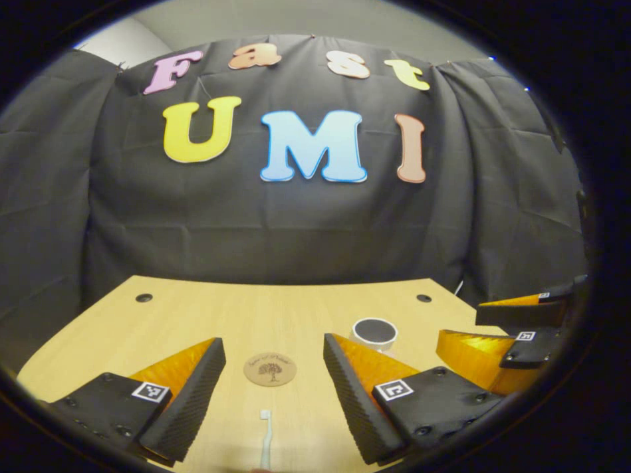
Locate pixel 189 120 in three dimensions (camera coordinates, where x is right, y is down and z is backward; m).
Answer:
(-0.521, -0.603, -0.689)

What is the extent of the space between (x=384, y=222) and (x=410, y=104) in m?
0.706

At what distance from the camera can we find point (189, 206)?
759 mm

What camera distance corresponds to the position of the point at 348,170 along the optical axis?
2.731ft

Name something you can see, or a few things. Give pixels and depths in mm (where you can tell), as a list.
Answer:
- tabletop (221, 317): 502 mm
- coaster (270, 369): 341 mm
- cup (373, 335)

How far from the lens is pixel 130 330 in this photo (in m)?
0.333

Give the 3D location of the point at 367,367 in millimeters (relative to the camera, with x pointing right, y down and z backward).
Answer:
(32, 78, -92)

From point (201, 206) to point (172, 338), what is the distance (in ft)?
1.968

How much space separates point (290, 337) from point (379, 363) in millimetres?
431

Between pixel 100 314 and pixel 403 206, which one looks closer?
pixel 100 314

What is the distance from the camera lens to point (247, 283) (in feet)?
2.811

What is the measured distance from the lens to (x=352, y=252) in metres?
0.900

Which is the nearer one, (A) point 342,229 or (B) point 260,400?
(B) point 260,400

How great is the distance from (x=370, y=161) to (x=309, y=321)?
0.732 meters

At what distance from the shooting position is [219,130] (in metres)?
0.728

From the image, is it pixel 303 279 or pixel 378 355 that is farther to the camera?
pixel 303 279

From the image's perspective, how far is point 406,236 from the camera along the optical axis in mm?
912

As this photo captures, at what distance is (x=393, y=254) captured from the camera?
92.4 cm
